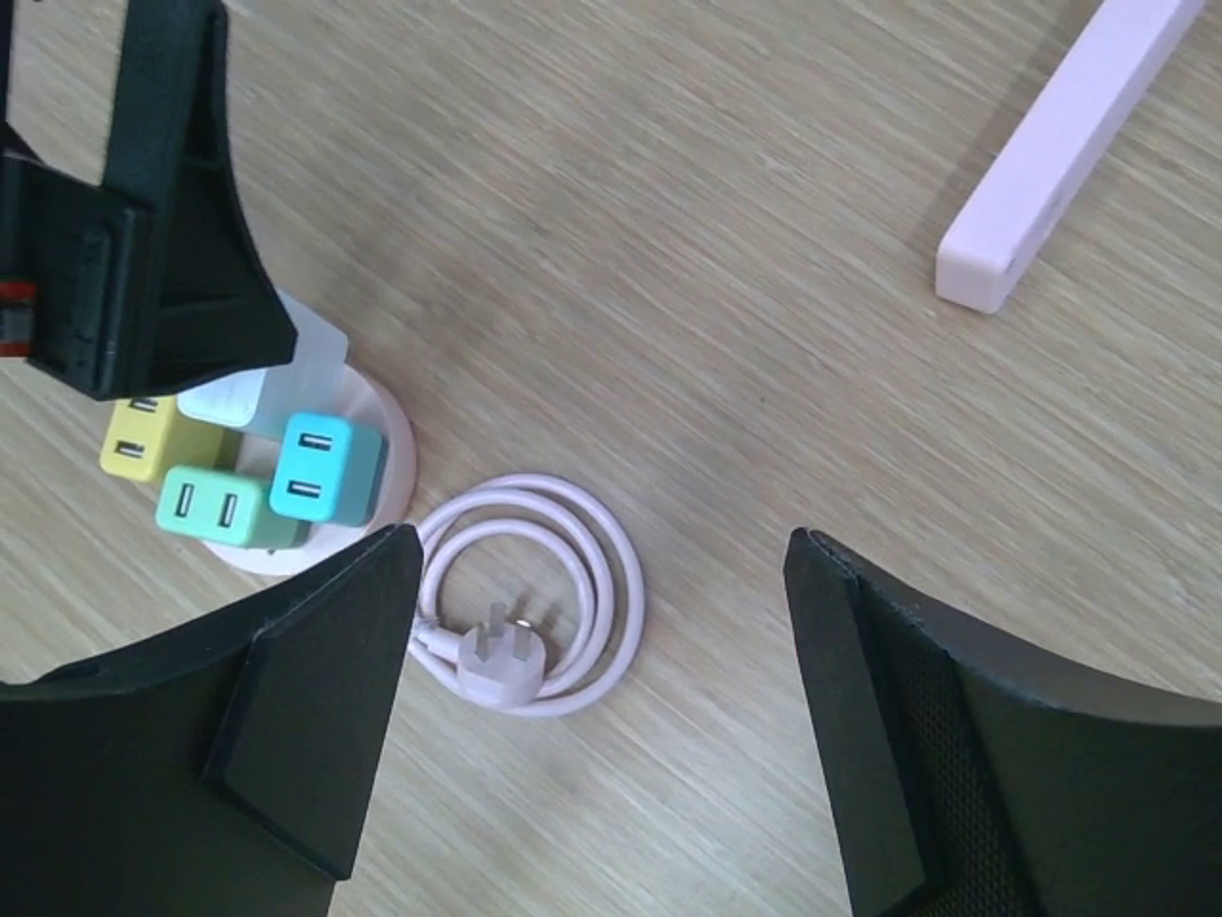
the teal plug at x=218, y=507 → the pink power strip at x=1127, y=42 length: 399 millimeters
